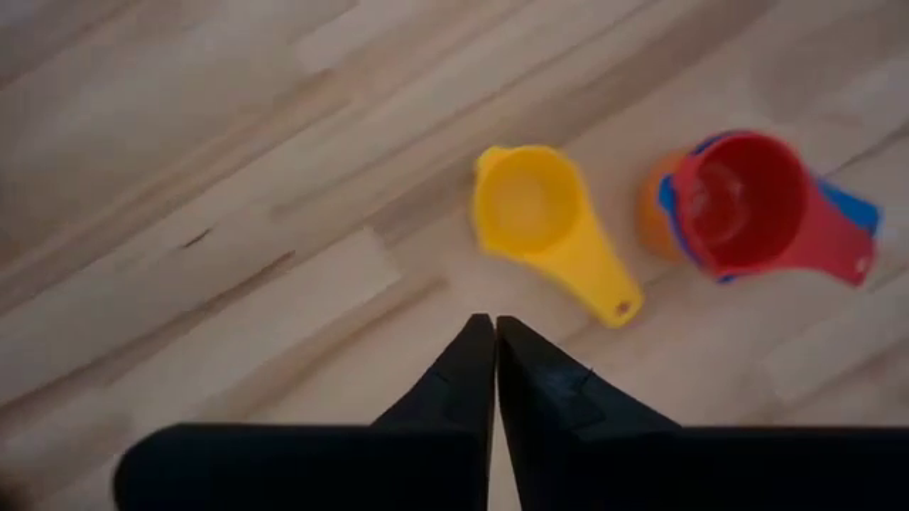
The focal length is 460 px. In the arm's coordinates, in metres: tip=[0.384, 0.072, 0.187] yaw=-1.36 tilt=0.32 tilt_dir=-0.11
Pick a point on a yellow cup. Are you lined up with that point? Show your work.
Yellow cup: at (533, 213)
Where the gripper would land: (444, 274)
Offset right in the image ≈ 0.056 m
Offset up in the image ≈ 0.039 m
Image right, in the arm's axes = (cos(yaw), sin(yaw)) = (cos(-1.36), sin(-1.36)) = (0.209, -0.978)
Image up, in the arm's axes = (-sin(yaw), cos(yaw)) = (0.978, 0.209)
Move = offset right · image right + offset up · image up = 0.056 · (0.209, -0.978) + 0.039 · (0.978, 0.209) = (0.050, -0.047) m
Goal = tip + move = (0.384, 0.072) + (0.050, -0.047) = (0.434, 0.025) m
Distance to move = √(0.050² + (-0.047)²) = 0.069 m
Lined up (within 0.02 m)? 0.069 ≥ 0.02, so no
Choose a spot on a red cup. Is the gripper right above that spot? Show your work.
Red cup: at (739, 200)
Where the gripper would land: (444, 274)
Offset right in the image ≈ 0.183 m
Offset up in the image ≈ 0.046 m
Image right, in the arm's axes = (cos(yaw), sin(yaw)) = (cos(-1.36), sin(-1.36)) = (0.209, -0.978)
Image up, in the arm's axes = (-sin(yaw), cos(yaw)) = (0.978, 0.209)
Move = offset right · image right + offset up · image up = 0.183 · (0.209, -0.978) + 0.046 · (0.978, 0.209) = (0.083, -0.169) m
Goal = tip + move = (0.384, 0.072) + (0.083, -0.169) = (0.467, -0.097) m
Distance to move = √(0.083² + (-0.169)²) = 0.188 m
Lined up (within 0.02 m)? 0.188 ≥ 0.02, so no
